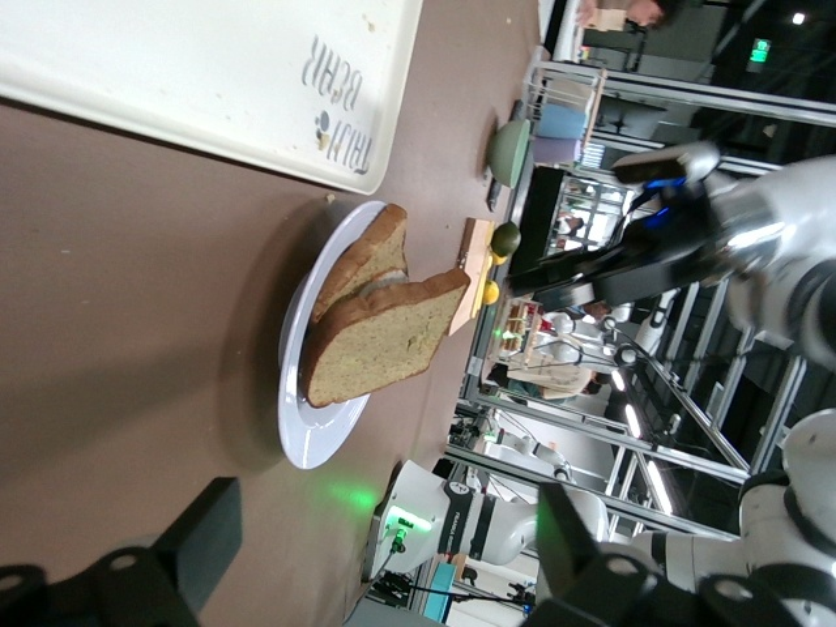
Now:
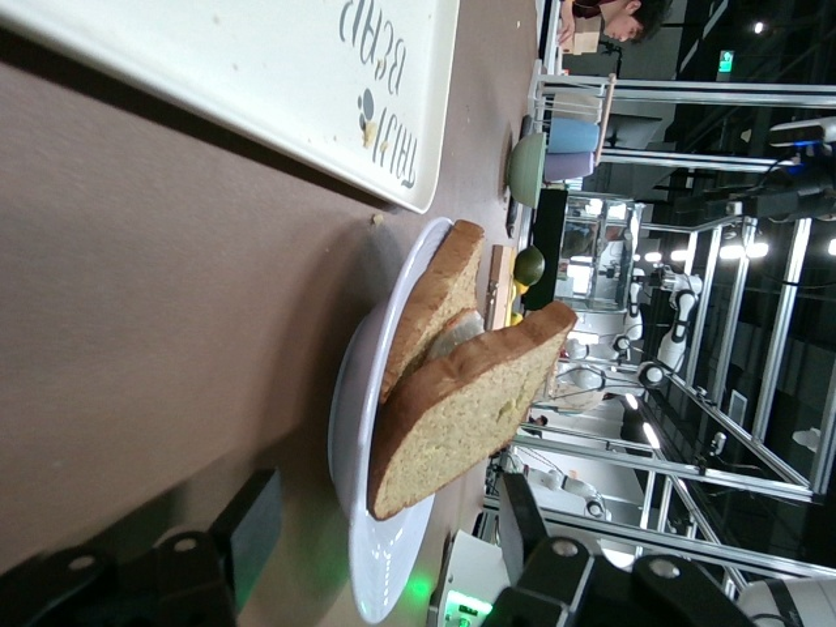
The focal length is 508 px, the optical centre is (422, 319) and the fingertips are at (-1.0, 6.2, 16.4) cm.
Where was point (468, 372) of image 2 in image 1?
[375, 308]
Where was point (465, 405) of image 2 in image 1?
[375, 331]
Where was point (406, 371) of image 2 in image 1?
[335, 304]
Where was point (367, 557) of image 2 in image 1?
[296, 423]
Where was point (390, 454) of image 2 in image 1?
[318, 356]
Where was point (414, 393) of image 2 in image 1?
[336, 318]
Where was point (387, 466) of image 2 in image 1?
[316, 365]
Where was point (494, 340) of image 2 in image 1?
[400, 289]
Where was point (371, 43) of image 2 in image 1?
[329, 80]
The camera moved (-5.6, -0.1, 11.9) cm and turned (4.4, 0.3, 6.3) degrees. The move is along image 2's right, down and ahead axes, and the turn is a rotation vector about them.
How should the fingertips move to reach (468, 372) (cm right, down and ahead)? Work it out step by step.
In image 1: (375, 308)
Lens distortion: small
Corrected for the turn = (375, 308) rotated by (-4.4, -0.3, -6.3) degrees = (373, 352)
Parallax in x = 373 − 468 = -95 px
Pixels from centre = 373 − 422 = -49 px
Depth = (focal length × move right − pixels from centre × move ahead) ÷ parallax = (508 × (-5.6) − (-49) × 11.9) ÷ (-95) = (-2844.8 − (-583.1)) ÷ (-95) = -2261.7 ÷ (-95) = 23.8 cm
Right of the camera = (x − centre x) × depth ÷ focal length = (468 − 422) × 23.8 ÷ 508 = 2.2 cm
Down from the camera = (y − centre y) × depth ÷ focal length = (372 − 319) × 23.8 ÷ 508 = 2.5 cm
From the fingertips = (right, down, depth) − fingertips = (2.2, 2.5, 23.8) − (-1.0, 6.2, 16.4) = (3.2, -3.7, 7.4) cm
Between the fingers? no
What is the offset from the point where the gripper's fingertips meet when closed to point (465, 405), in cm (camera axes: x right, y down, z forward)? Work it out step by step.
In image 1: (375, 331)
Lens distortion: small
Corrected for the turn = (375, 331) rotated by (-4.4, -0.3, -6.3) degrees = (376, 375)
Parallax in x = 376 − 465 = -89 px
Pixels from centre = 376 − 422 = -46 px
Depth = (focal length × move right − pixels from centre × move ahead) ÷ parallax = (508 × (-5.6) − (-46) × 11.9) ÷ (-89) = (-2844.8 − (-547.4)) ÷ (-89) = -2297.4 ÷ (-89) = 25.8 cm
Right of the camera = (x − centre x) × depth ÷ focal length = (465 − 422) × 25.8 ÷ 508 = 2.2 cm
Down from the camera = (y − centre y) × depth ÷ focal length = (405 − 319) × 25.8 ÷ 508 = 4.4 cm
From the fingertips = (right, down, depth) − fingertips = (2.2, 4.4, 25.8) − (-1.0, 6.2, 16.4) = (3.2, -1.8, 9.4) cm
Between the fingers? no
